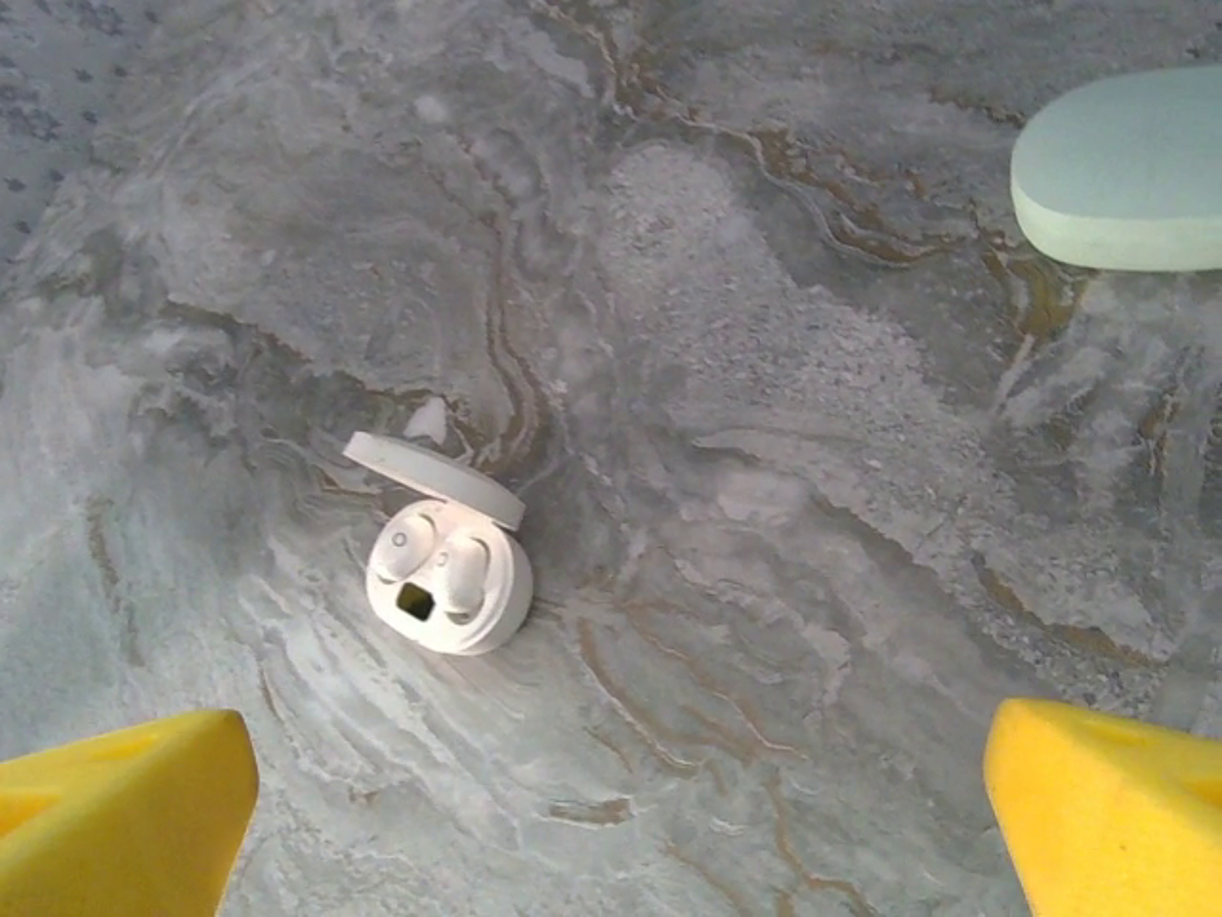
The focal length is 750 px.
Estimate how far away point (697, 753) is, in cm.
18.3
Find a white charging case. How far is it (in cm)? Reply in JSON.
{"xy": [447, 574], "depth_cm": 21.0}
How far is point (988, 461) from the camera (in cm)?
17.6
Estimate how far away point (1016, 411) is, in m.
0.177
